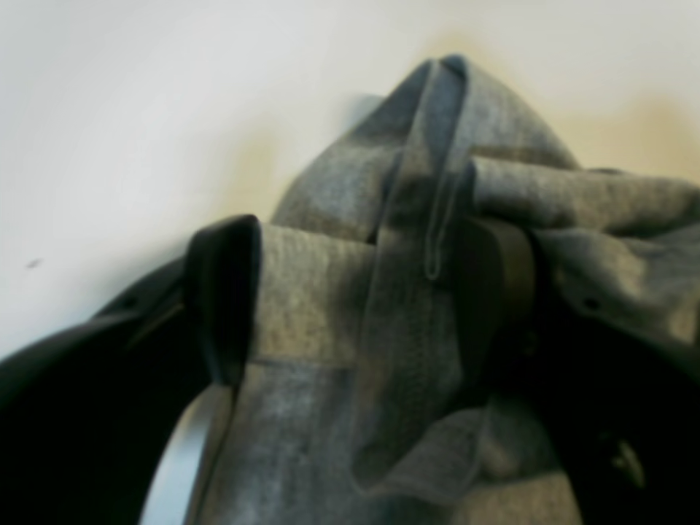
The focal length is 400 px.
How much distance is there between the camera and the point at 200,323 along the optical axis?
0.271 feet

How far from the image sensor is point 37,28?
0.142 metres

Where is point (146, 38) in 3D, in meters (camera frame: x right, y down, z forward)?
(-0.072, -0.079, 0.144)

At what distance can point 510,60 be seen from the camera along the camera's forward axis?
0.153 m

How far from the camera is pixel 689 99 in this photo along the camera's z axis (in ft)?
0.501

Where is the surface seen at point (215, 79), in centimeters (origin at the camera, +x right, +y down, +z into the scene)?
(-4.7, -6.5, 14.3)

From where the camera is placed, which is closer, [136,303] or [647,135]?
[136,303]

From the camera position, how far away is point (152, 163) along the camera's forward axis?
0.136 metres

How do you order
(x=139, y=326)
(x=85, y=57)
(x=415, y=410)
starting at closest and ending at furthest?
(x=139, y=326) → (x=415, y=410) → (x=85, y=57)

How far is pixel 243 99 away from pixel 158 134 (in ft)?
0.102

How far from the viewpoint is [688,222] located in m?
0.117

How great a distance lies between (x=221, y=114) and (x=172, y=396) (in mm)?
99

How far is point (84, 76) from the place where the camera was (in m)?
0.139

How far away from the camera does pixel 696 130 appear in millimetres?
150

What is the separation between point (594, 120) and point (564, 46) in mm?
33

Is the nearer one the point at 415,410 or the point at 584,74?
the point at 415,410

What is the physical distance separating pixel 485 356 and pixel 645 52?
0.160 meters

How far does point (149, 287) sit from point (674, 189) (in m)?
0.145

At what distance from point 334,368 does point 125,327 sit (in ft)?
0.175

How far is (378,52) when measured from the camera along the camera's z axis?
15.0 cm

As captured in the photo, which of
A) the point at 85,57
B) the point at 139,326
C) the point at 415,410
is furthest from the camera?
the point at 85,57

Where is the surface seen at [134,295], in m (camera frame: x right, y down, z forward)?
(-0.042, 0.007, 0.080)

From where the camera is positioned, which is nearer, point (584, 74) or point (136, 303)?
point (136, 303)
